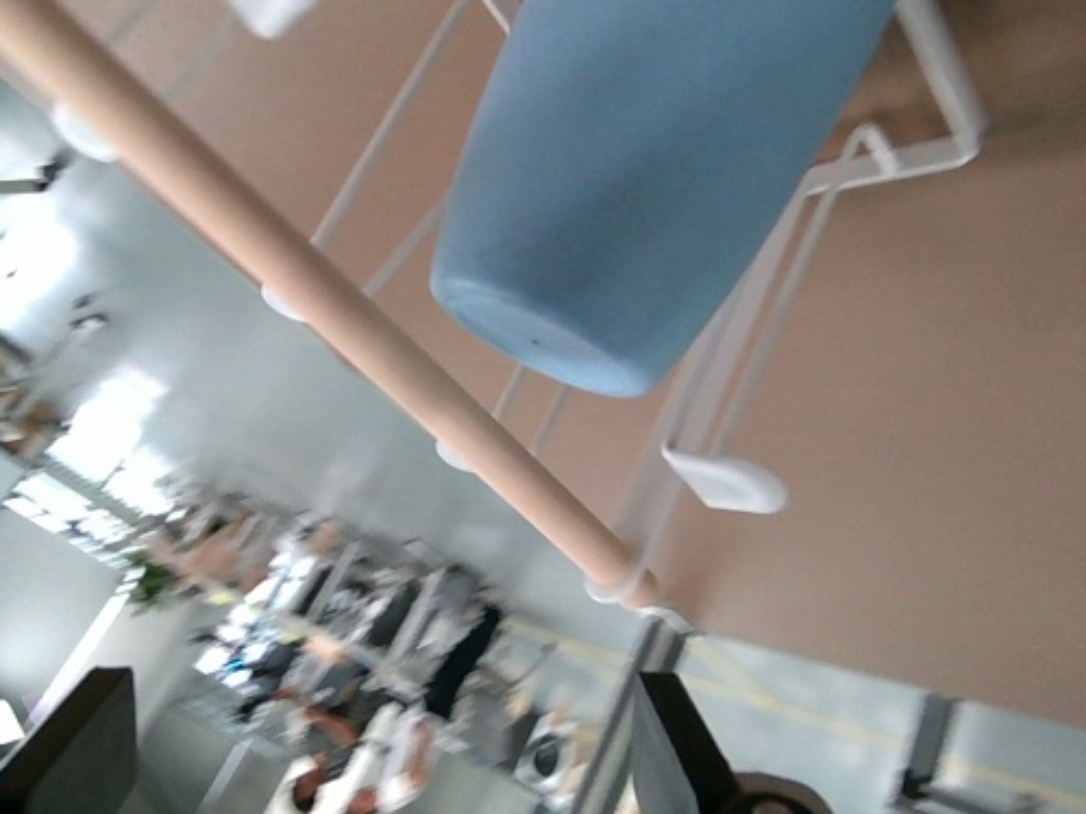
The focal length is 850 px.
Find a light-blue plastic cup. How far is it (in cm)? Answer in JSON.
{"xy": [662, 96], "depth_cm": 16.3}
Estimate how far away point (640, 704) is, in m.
0.140
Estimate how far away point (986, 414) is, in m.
0.373
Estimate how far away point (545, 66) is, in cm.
17.2
